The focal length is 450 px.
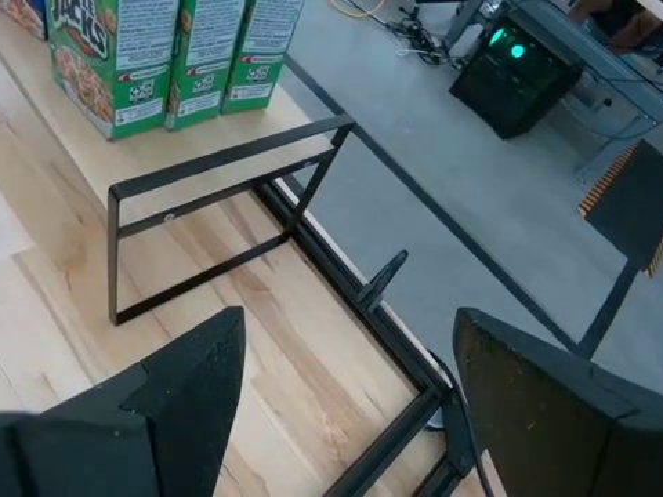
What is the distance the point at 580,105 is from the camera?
314.2cm

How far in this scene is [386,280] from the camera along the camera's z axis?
0.490 metres

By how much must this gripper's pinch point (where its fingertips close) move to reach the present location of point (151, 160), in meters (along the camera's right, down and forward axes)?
(-0.131, -0.080, 0.197)

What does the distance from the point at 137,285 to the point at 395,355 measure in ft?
0.864

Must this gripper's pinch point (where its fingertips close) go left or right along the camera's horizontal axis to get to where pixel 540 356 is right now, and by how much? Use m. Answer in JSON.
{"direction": "right", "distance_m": 0.031}

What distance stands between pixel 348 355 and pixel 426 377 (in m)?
0.080

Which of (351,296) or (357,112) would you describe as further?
(357,112)

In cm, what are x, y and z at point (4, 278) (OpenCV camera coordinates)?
(-27.3, 2.5, 35.8)

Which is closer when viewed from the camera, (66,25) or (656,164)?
(66,25)

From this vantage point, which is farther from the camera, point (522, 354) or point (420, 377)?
point (420, 377)

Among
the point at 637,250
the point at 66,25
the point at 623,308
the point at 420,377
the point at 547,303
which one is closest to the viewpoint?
the point at 66,25

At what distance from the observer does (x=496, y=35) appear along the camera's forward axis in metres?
2.395

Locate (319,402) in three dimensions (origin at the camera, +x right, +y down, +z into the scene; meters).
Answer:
(-0.011, 0.141, 0.409)

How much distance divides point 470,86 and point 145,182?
8.700 feet

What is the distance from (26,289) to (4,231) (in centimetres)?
6.2

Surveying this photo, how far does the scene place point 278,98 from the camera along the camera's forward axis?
0.392 m

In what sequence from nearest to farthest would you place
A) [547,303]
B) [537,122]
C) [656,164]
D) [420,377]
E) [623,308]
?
1. [420,377]
2. [547,303]
3. [623,308]
4. [537,122]
5. [656,164]

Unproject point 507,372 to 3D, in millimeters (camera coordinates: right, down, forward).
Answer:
(32, 23, 83)

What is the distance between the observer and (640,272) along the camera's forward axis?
92.98 inches

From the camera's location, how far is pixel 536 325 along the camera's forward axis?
1.836m

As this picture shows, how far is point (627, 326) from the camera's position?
2061 mm

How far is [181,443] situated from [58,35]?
307 millimetres

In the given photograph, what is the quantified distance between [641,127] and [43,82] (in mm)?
3207

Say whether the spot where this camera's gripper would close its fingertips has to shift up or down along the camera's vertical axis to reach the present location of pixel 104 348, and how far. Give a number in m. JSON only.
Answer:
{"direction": "down", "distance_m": 0.064}

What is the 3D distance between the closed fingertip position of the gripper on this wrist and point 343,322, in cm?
36.3

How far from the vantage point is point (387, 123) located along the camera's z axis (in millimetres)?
2214

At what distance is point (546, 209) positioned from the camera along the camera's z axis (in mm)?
2357
